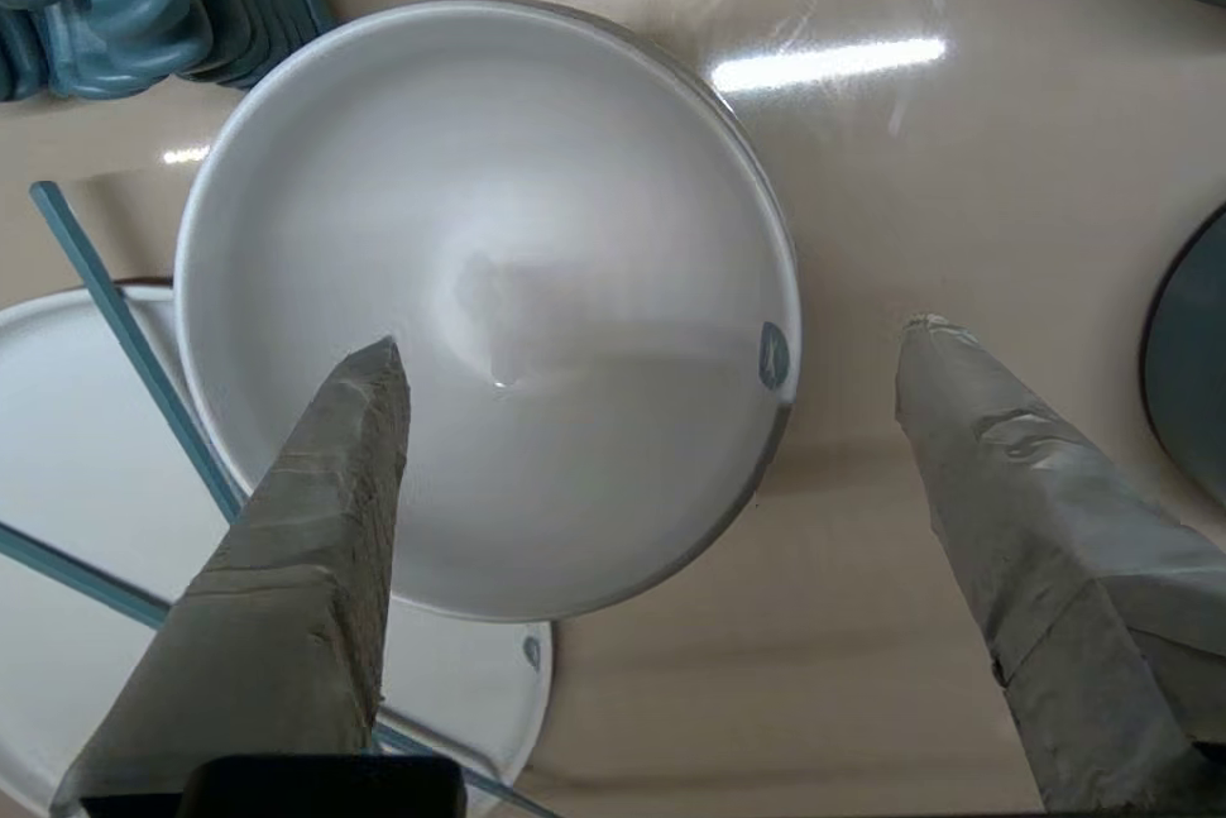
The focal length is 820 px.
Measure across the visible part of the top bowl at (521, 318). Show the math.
Actual span ~ 11.9 cm
Endpoints: (240, 106), (751, 491)
Span in the image = sqrt((751 - 240)**2 + (491 - 106)**2) = 640 px
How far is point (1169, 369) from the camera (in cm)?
24.7
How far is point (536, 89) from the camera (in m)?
0.157
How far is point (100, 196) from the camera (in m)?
0.247
